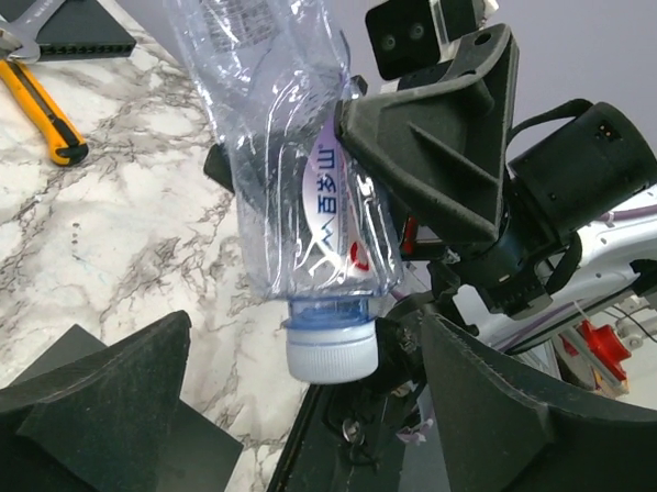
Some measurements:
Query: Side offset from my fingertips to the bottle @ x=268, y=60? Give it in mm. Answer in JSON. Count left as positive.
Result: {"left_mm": 10}
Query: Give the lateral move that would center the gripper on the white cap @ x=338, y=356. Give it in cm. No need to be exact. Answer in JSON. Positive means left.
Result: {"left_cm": -1}
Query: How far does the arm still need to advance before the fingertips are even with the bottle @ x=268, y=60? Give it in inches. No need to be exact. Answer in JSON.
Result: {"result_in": 2}
